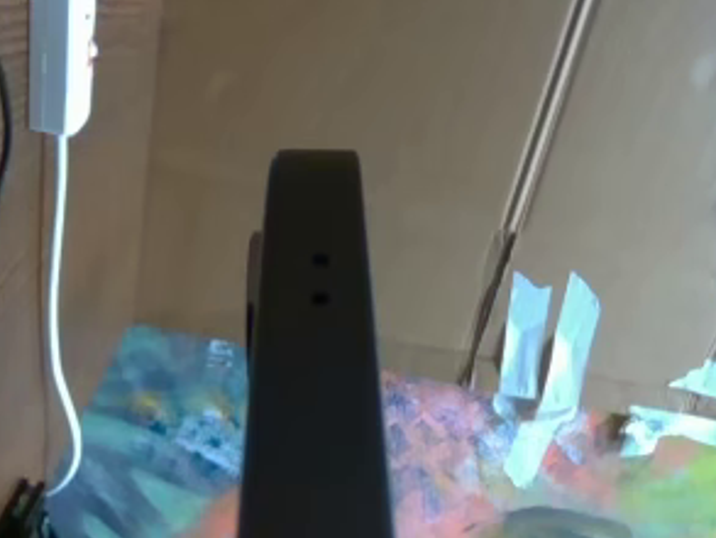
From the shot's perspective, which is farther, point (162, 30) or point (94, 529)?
point (94, 529)

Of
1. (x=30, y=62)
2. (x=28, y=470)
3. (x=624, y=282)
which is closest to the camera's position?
(x=30, y=62)

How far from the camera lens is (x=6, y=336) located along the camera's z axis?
1.685 feet

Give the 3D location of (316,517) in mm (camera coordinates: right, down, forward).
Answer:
(-4, 24, 75)

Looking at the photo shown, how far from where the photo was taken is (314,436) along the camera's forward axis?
83 millimetres

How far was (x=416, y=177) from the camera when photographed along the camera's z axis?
0.947m

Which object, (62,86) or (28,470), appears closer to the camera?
(62,86)

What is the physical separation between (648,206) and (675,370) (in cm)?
24.3

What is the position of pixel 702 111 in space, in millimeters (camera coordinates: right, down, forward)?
(388, -176, 932)

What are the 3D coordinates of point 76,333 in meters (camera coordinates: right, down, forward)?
(-0.260, 0.060, 0.720)

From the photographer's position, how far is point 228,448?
111.2cm

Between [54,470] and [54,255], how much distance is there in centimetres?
23.2

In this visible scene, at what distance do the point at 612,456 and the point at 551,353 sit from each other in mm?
205

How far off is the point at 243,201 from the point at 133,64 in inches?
9.20

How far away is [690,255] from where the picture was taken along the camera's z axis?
100.4 cm

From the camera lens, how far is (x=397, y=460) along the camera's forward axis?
3.696 ft

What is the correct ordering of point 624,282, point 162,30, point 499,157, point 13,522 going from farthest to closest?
1. point 624,282
2. point 499,157
3. point 162,30
4. point 13,522

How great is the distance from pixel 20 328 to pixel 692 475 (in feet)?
3.191

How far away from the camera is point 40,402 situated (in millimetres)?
612

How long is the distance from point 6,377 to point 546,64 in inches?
25.76

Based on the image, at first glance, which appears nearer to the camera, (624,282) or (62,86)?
(62,86)

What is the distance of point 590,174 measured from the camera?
0.955 meters

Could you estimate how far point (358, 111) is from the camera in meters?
0.915
